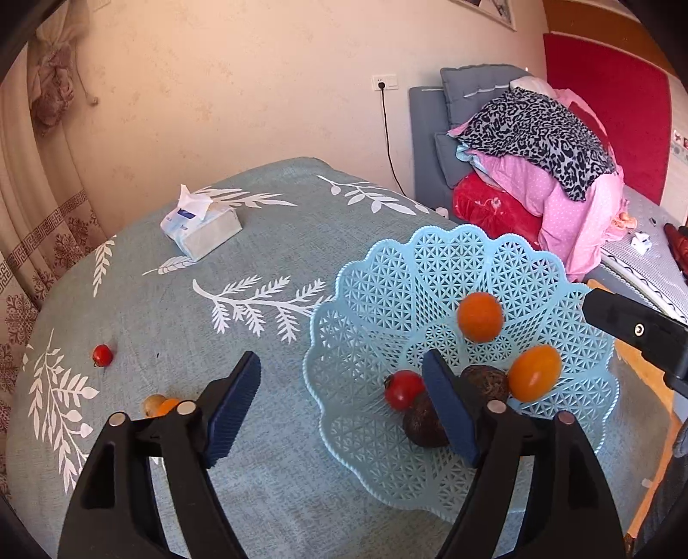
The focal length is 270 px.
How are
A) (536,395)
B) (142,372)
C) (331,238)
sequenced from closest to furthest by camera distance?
(536,395)
(142,372)
(331,238)

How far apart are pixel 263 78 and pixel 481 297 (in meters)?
1.195

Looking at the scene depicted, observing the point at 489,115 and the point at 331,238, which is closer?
the point at 331,238

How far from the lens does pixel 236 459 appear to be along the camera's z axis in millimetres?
148

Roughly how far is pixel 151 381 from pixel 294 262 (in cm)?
20.8

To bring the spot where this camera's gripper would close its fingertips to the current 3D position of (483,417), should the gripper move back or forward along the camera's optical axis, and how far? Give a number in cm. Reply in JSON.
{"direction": "back", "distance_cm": 6.4}

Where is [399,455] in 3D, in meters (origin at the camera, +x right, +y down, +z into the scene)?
(0.033, 0.098, 0.125)

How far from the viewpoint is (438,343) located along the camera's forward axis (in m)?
0.195

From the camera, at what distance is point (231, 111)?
86.8 centimetres

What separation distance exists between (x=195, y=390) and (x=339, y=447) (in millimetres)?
151

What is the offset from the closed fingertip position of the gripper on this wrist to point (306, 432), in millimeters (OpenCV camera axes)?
(-24, 68, 32)

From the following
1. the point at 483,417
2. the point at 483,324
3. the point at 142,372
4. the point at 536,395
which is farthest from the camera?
the point at 142,372

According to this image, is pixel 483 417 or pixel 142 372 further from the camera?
pixel 142 372

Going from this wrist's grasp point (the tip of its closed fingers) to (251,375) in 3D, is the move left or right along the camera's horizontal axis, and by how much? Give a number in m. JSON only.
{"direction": "left", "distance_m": 0.036}

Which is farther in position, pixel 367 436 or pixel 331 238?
pixel 331 238

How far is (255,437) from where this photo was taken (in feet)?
0.528

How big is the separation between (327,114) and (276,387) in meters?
1.263

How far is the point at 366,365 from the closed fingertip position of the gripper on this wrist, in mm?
57

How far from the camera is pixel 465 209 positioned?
127.5cm

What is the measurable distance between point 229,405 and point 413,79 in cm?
169.3

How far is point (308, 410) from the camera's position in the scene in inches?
6.87

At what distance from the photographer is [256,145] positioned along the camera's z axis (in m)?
1.006

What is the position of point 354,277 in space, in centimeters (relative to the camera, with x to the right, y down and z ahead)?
(1.0, -0.4, 19.7)

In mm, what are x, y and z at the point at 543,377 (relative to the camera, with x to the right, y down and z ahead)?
(131, 60, 127)

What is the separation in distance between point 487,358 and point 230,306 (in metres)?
0.246

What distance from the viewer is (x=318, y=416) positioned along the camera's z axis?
0.558ft

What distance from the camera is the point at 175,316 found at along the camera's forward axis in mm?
260
